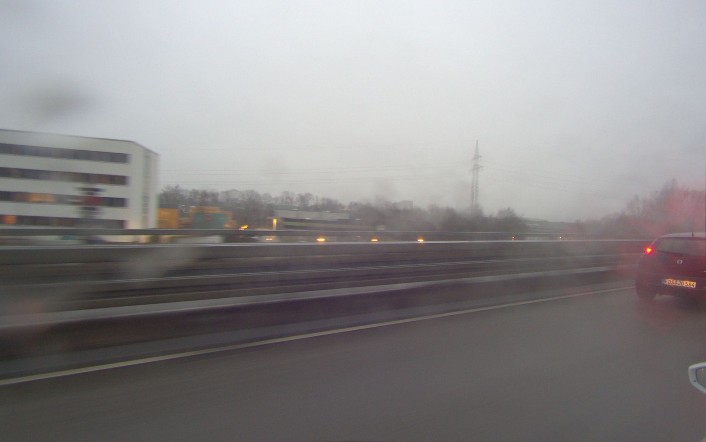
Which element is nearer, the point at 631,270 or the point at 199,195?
the point at 631,270

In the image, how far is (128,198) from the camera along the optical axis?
56.5 meters

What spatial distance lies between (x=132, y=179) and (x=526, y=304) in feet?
212

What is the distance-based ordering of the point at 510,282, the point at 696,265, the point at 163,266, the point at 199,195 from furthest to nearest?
the point at 199,195 → the point at 510,282 → the point at 696,265 → the point at 163,266

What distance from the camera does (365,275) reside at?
647 cm

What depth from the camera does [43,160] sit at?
53.8 metres

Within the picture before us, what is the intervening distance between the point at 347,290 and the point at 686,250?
598 cm

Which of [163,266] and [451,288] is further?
[451,288]

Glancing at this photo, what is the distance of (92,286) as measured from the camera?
4492mm

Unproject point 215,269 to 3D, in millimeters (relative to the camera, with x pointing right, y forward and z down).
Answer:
(-2296, 5935, 721)

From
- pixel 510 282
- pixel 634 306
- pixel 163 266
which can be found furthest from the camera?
pixel 510 282

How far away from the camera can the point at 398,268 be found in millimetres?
6880

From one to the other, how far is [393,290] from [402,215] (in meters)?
47.0

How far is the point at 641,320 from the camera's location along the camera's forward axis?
6350mm

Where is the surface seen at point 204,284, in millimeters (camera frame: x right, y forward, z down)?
(-2147, 5130, 821)

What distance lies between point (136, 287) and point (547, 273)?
32.4 feet

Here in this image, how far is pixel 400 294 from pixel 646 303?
14.1ft

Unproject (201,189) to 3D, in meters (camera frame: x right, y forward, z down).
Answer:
(-20.99, 49.35, -4.51)

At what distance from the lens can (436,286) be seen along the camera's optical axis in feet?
25.9

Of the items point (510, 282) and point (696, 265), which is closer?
point (696, 265)

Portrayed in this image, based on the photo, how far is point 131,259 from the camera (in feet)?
15.6

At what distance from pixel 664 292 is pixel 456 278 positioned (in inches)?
153

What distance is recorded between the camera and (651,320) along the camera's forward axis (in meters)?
6.25
